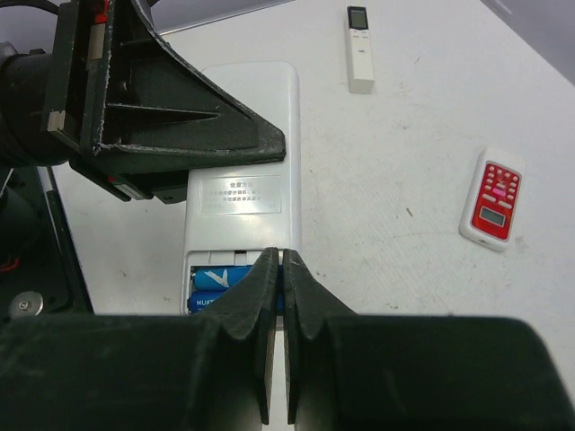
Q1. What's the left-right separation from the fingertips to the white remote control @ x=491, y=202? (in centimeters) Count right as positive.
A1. 23.9

